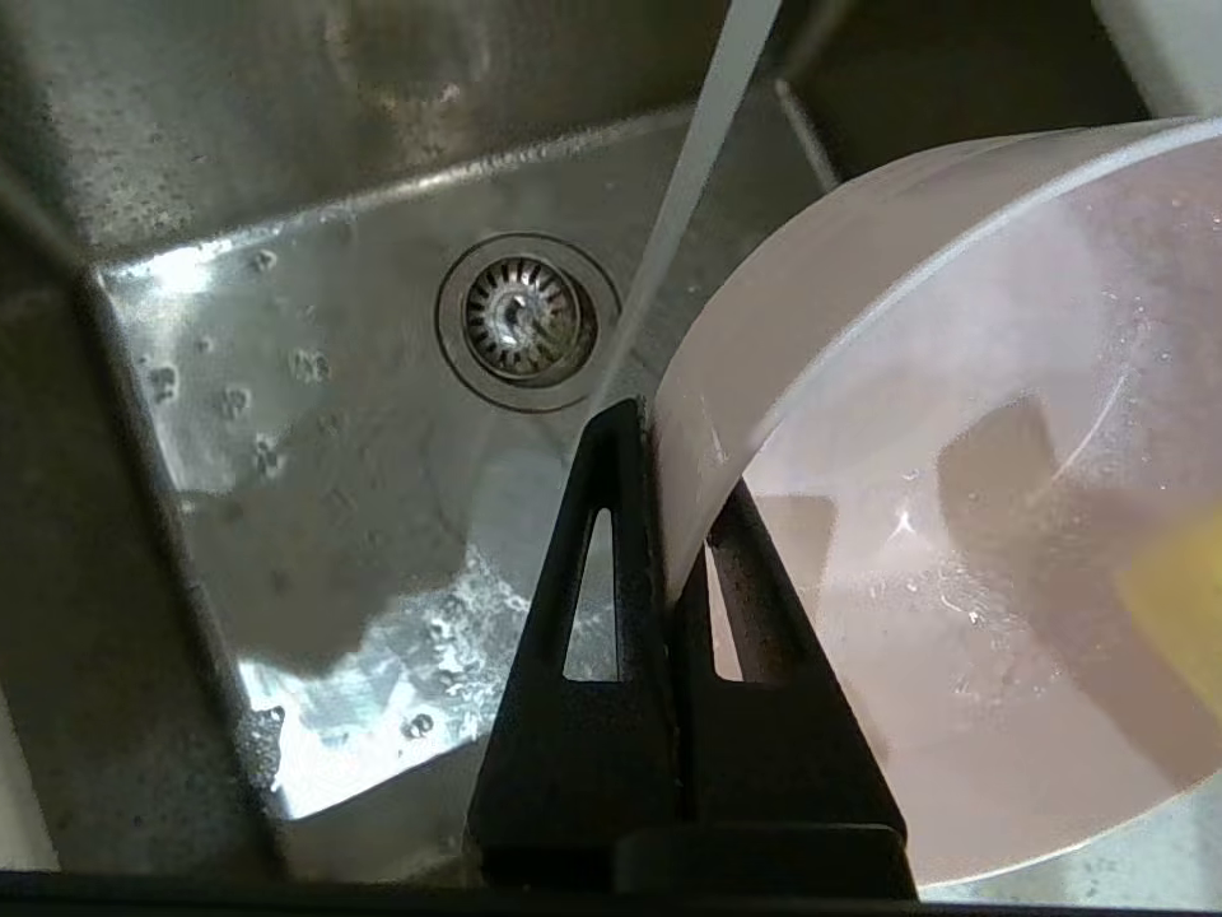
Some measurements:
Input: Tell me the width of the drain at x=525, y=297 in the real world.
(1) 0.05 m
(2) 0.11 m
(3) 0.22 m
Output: 2
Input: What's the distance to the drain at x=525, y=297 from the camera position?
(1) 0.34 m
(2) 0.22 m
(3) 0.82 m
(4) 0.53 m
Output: 4
